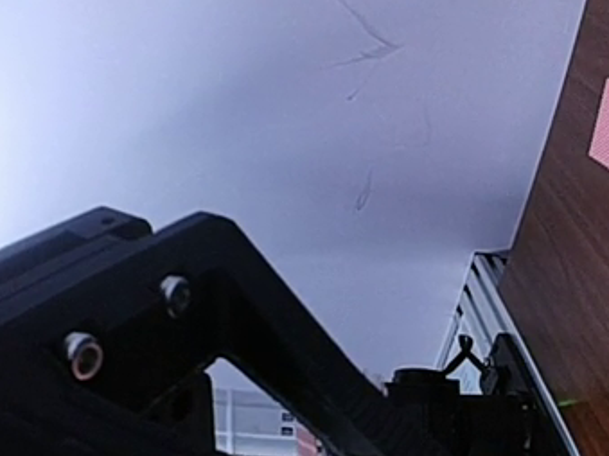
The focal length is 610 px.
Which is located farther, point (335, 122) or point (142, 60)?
point (335, 122)

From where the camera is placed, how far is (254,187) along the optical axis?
1.986 feet

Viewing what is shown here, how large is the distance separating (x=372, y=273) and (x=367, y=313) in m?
0.06

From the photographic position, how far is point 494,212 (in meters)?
0.63

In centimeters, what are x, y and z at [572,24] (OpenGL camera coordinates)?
(24.5, 19.2, -50.7)

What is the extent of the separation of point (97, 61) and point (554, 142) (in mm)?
416

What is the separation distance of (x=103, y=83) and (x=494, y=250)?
445 millimetres

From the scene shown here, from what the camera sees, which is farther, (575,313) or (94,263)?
(575,313)

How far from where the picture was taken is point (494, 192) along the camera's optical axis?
617 mm

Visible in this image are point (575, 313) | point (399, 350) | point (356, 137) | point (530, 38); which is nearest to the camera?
point (575, 313)

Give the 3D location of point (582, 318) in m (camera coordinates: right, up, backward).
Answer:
(0.212, -0.068, -0.428)

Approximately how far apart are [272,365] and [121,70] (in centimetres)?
49.1

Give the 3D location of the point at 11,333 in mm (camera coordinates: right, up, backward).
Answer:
(-43, -15, -82)

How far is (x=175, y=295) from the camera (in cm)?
10.2

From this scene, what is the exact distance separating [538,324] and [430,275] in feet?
0.61

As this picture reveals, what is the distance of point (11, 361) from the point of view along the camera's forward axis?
0.257 feet

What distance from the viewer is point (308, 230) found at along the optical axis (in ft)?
2.08

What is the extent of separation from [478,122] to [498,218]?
11.6cm

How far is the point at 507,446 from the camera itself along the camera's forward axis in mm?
455

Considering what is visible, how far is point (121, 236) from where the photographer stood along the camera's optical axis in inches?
4.61

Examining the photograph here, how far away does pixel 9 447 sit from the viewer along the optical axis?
0.237 feet

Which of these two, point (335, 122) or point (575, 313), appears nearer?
point (575, 313)

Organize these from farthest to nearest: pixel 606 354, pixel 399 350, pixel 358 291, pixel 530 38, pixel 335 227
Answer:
pixel 399 350, pixel 358 291, pixel 335 227, pixel 530 38, pixel 606 354
